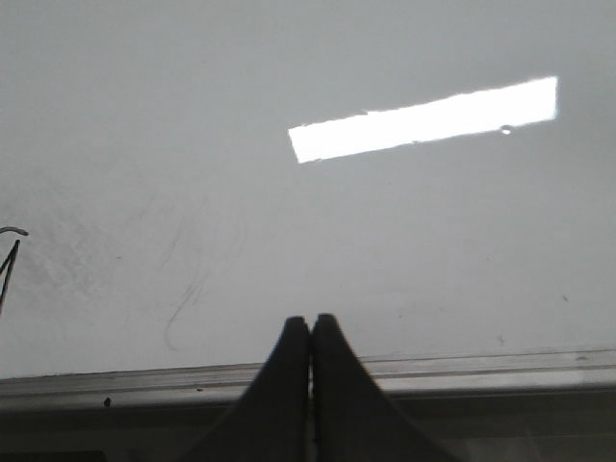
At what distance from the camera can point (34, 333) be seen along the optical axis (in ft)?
0.97

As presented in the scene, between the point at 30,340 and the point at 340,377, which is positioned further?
the point at 30,340

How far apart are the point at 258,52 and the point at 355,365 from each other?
0.900ft

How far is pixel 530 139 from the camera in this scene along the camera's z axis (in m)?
0.27

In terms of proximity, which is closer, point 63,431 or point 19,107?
point 63,431

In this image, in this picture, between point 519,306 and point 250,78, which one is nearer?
point 519,306

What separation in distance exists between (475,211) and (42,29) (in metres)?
0.35

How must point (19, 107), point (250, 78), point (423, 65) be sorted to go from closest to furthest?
point (423, 65) → point (250, 78) → point (19, 107)

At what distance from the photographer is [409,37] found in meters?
0.30

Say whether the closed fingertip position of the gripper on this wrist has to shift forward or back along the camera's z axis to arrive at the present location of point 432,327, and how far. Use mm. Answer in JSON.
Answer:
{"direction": "forward", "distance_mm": 132}

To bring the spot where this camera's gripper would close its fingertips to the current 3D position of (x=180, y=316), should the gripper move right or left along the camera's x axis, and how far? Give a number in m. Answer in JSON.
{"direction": "left", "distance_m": 0.078}

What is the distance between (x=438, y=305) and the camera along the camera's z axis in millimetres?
252

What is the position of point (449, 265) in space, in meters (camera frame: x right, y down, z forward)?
(0.075, 0.024, 0.256)

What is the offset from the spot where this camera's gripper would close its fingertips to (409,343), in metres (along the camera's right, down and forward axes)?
(0.051, 0.033, 0.132)

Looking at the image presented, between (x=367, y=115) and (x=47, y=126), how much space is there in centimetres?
22.9

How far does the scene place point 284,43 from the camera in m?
0.32

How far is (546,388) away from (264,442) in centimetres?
20.5

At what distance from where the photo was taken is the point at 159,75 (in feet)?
1.09

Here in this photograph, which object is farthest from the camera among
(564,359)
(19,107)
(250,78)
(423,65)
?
(19,107)

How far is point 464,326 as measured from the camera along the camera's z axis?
0.807 feet

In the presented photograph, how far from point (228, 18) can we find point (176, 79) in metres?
0.06

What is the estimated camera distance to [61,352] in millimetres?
289

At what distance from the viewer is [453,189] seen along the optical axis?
0.27 meters

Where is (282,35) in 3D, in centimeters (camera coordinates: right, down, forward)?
(-2.0, -12.5, 32.0)

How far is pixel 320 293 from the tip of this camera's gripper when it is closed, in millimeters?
149

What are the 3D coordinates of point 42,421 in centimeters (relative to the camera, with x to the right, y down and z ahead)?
(-16.0, 11.9, 28.2)

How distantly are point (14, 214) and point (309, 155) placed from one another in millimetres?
208
